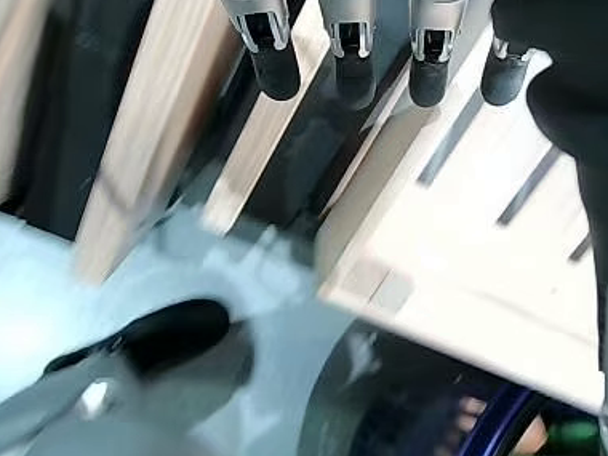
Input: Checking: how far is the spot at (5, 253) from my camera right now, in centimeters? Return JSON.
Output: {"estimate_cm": 66.2}
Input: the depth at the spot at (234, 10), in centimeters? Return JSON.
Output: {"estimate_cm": 13.7}
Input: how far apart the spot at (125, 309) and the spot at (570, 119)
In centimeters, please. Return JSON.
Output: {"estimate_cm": 67.5}
